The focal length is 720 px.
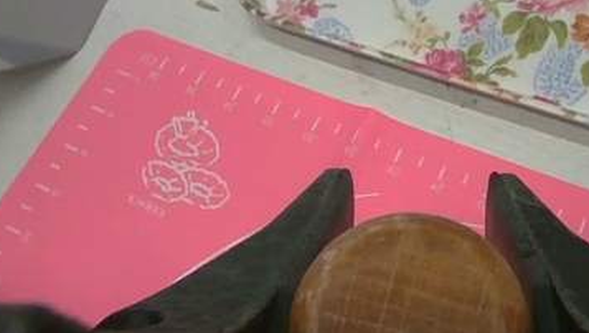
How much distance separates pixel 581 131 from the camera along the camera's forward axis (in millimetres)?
274

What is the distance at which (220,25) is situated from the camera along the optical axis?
1.086 feet

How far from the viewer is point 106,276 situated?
0.295 meters

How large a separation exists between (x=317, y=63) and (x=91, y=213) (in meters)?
0.109

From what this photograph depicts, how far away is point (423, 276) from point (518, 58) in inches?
9.06

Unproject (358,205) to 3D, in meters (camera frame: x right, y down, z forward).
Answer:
(0.026, 0.015, 0.282)

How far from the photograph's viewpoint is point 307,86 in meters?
0.309

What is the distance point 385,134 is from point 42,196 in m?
0.141

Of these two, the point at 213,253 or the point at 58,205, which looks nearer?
the point at 213,253

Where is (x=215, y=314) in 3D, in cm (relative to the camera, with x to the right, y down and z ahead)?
(-0.8, 1.5, 8.0)

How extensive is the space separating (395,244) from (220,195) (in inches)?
8.59

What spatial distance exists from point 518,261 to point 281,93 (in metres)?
0.219

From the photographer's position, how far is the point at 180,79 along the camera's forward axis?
1.060ft

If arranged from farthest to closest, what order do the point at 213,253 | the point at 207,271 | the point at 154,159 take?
the point at 154,159, the point at 213,253, the point at 207,271

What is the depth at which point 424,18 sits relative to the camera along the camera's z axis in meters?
0.305

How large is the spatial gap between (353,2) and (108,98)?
4.49 inches

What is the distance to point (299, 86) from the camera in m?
0.309

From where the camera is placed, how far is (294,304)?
0.091m

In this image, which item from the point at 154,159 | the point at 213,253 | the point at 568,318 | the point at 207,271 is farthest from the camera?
the point at 154,159

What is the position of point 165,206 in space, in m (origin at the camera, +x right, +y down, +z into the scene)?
(-0.049, 0.015, 0.301)

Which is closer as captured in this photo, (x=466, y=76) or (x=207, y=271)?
(x=207, y=271)

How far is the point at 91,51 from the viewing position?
340mm

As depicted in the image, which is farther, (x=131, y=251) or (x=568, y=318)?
(x=131, y=251)
